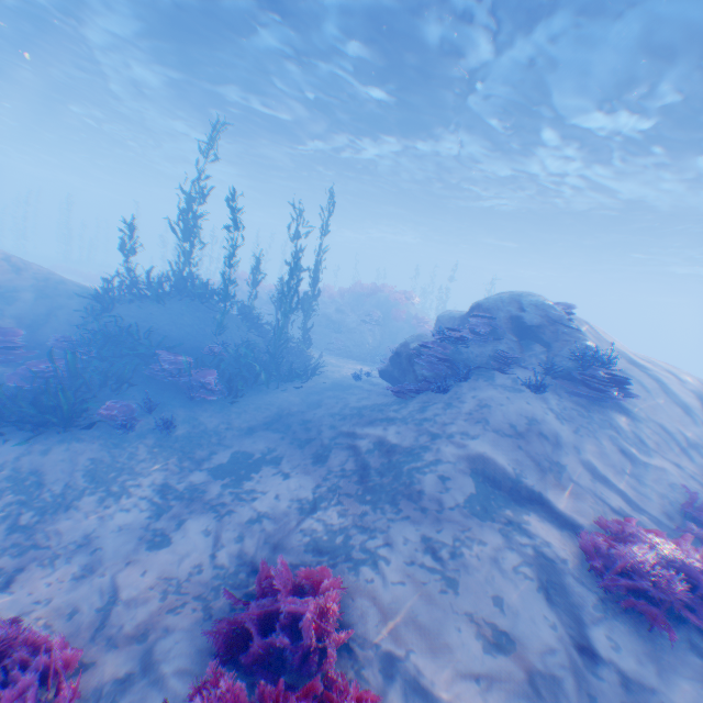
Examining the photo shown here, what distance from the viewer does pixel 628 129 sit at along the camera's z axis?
14906 millimetres

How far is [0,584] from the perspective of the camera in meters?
5.39

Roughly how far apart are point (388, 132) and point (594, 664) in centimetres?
2237

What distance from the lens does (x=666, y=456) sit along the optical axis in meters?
7.70

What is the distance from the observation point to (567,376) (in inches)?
358

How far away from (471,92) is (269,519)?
57.0ft

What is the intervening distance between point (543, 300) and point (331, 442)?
292 inches

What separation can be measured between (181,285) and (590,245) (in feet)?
124

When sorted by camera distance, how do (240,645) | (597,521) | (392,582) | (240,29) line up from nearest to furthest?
(240,645) → (392,582) → (597,521) → (240,29)

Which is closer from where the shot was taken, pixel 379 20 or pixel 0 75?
pixel 379 20

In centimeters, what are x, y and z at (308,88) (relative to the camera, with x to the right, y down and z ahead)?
(-209, -1268, 1694)

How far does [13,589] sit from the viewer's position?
5.33 metres

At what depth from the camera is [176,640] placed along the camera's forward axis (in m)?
4.40

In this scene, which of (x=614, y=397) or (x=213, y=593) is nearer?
(x=213, y=593)

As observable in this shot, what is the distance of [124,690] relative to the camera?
3830mm

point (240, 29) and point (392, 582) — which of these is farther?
point (240, 29)

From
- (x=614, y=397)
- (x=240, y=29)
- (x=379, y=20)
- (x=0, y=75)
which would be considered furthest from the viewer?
(x=0, y=75)

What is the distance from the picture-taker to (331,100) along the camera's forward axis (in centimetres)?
1761

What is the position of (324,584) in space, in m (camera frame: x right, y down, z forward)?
(-0.35, 3.04, 4.57)

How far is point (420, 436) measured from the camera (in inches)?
307

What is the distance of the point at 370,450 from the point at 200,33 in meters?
18.0

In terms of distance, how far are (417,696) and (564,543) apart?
317 centimetres

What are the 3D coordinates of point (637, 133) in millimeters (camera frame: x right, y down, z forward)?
(12281, -9358, 15086)
